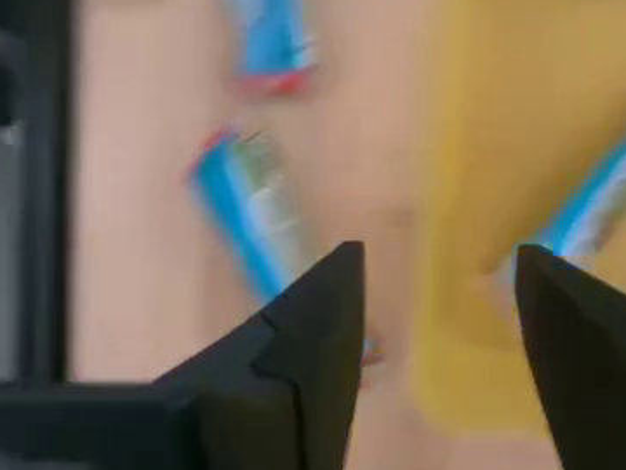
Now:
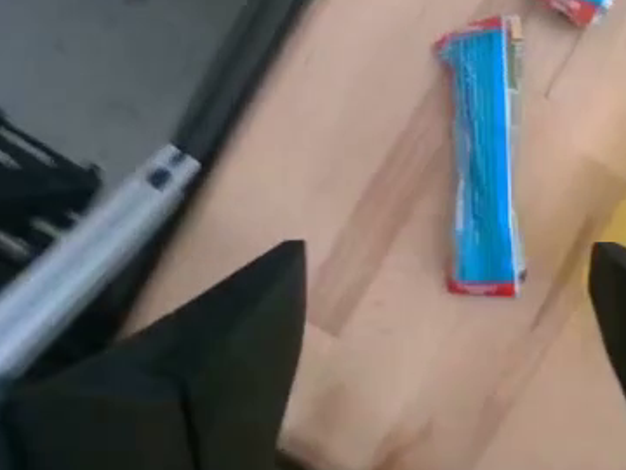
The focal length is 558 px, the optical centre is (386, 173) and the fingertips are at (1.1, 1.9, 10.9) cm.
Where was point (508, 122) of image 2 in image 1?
[265, 227]
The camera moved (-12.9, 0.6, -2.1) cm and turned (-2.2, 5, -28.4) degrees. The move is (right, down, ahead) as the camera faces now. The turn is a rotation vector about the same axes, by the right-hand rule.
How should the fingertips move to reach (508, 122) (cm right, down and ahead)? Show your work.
Match in image 1: (265, 227)
Lens distortion: small
With the camera's turn undone = (265, 227) rotated by (2.2, -5, 28.4) degrees = (209, 130)
Parallax in x = 209 - 508 = -299 px
Pixels from centre = 209 - 386 = -177 px
Depth = (focal length * move right - pixels from centre * move ahead) / parallax = (558 * (-12.9) - (-177) * (-2.1)) / (-299) = (-7198.2 - 371.7) / (-299) = -7569.9 / (-299) = 25.3 cm
Right of the camera = (x - centre x) * depth / focal length = (508 - 386) * 25.3 / 558 = 5.5 cm
Down from the camera = (y - centre y) * depth / focal length = (122 - 173) * 25.3 / 558 = -2.3 cm
Offset = (right, down, depth) - fingertips = (5.5, -2.3, 25.3) - (1.1, 1.9, 10.9) = (4.4, -4.2, 14.4) cm
Between the fingers? no
